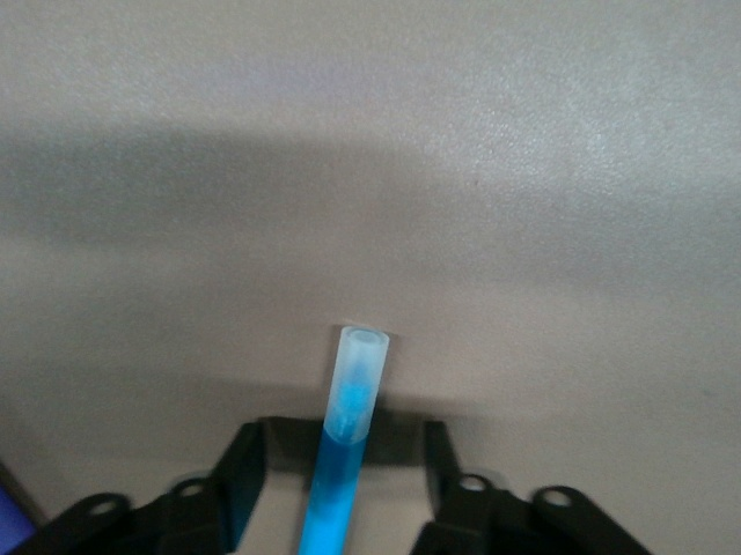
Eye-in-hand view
distance gripper fingertips→the blue marker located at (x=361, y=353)?

About 1.7 in

